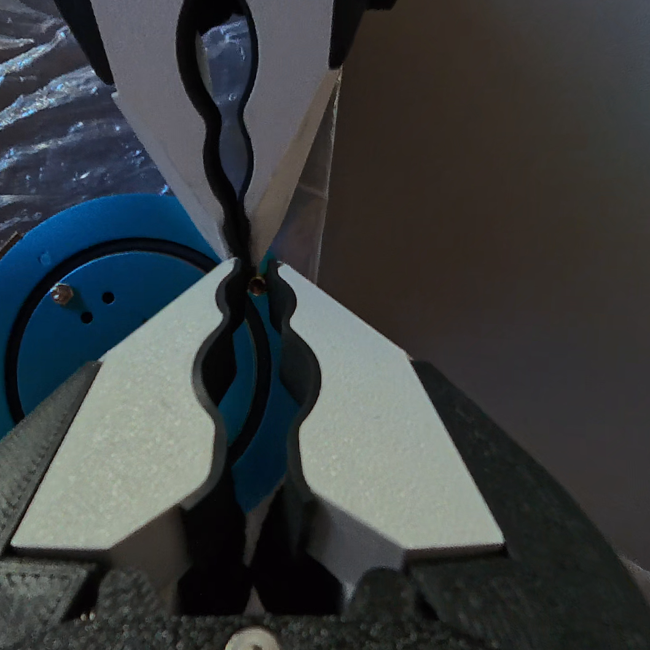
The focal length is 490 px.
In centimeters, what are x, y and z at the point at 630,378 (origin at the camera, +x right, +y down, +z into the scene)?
(11.4, 2.0, 20.8)

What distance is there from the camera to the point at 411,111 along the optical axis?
0.201m

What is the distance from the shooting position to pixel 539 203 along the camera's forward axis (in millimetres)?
206

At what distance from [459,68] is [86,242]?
0.523 feet

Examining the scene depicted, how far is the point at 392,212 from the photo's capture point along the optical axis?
19.9 centimetres

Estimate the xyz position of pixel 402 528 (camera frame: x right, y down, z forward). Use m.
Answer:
(0.009, 0.027, 0.068)

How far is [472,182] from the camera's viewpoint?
203 mm

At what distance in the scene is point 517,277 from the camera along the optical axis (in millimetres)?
204

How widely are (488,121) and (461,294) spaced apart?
0.229 feet

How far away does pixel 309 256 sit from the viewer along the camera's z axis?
19.4 cm

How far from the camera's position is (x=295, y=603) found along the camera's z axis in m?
0.184

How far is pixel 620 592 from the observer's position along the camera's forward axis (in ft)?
0.211

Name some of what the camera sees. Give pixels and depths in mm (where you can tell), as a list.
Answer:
- standoff (256, 285)
- disc (5, 316): 155 mm

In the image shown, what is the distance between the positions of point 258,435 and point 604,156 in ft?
0.567
